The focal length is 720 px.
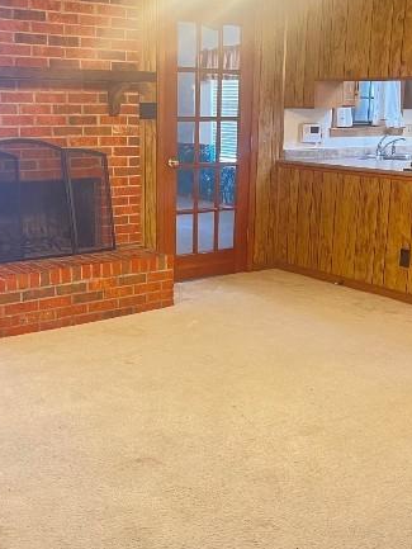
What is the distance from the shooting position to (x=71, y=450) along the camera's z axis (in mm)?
2768

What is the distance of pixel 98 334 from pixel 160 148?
159 centimetres

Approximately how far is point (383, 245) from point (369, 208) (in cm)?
29

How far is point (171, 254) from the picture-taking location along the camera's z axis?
5.21 meters

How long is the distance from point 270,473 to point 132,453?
54 centimetres

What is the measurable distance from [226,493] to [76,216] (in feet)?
8.66

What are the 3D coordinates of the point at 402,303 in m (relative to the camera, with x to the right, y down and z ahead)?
(1.36, 0.20, 4.97)

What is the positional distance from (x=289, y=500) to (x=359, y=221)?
3.15 meters

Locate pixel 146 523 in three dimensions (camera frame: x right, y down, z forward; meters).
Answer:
(-0.19, 0.80, 2.30)

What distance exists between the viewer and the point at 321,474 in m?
2.62

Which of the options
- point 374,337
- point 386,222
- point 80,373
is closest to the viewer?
point 80,373

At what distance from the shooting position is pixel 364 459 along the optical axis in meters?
2.74

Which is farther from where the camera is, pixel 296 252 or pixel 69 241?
pixel 296 252

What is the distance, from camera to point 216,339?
13.5 ft

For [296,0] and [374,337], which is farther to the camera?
[296,0]

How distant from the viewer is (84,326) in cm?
432

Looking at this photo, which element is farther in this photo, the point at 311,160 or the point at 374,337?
the point at 311,160

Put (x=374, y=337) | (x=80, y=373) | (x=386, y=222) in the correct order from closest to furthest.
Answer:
(x=80, y=373) → (x=374, y=337) → (x=386, y=222)

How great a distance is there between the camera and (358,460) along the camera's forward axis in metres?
2.73

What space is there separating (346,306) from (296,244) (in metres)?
1.07

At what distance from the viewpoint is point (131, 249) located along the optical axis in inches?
192

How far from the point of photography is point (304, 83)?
18.4 feet

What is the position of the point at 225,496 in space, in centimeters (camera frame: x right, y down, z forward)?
(7, 76, 247)
